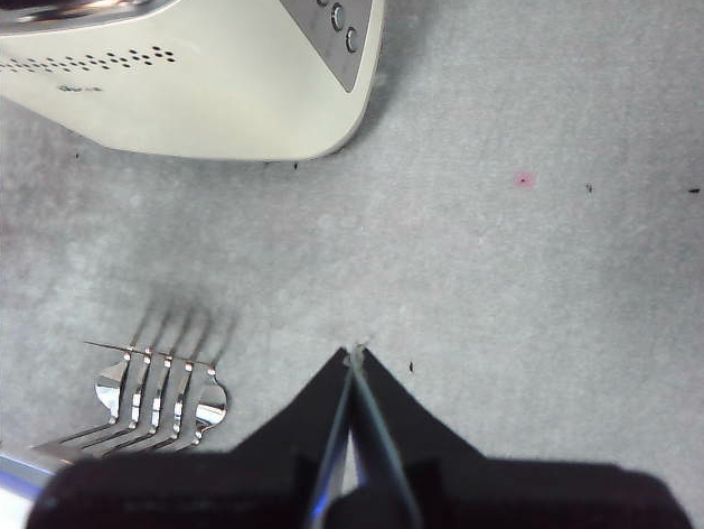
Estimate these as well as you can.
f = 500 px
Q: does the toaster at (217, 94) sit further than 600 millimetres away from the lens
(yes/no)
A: No.
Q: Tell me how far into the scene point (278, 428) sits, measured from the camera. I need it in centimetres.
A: 8.8 centimetres.
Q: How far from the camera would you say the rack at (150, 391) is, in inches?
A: 14.6 inches.
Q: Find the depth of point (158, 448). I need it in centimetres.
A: 35.5 centimetres.
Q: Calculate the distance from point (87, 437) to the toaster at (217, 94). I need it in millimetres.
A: 267 millimetres.
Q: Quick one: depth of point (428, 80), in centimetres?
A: 34.0 centimetres.
